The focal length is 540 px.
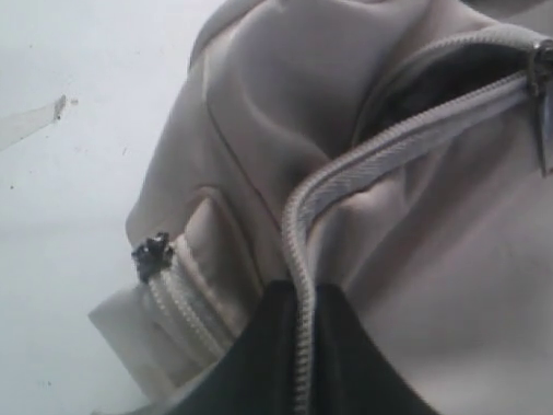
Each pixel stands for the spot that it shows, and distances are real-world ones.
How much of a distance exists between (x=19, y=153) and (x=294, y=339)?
0.882 feet

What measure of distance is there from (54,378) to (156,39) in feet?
0.672

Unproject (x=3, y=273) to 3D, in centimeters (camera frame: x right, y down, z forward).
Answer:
(-14.0, 3.4, 29.1)

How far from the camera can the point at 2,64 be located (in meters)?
0.330

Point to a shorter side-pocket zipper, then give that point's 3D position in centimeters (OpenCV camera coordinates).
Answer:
(180, 298), at (-2.0, 1.9, 11.4)

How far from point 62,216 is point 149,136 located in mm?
65

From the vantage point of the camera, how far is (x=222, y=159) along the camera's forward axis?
132 mm

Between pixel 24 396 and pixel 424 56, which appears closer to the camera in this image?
pixel 424 56

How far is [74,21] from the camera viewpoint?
1.128 feet

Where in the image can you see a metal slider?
(541, 58)

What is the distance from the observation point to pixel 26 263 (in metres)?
0.293

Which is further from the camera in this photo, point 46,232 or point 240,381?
point 46,232

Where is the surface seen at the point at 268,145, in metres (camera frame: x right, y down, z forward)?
(-0.002, -0.015, 0.130)

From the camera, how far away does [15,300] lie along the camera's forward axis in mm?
287

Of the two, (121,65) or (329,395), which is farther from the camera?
(121,65)

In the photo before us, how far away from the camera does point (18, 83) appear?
327 mm

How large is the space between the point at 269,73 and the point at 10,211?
22.1cm

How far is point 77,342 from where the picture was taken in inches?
11.16

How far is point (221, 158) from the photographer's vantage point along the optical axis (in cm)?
13.2
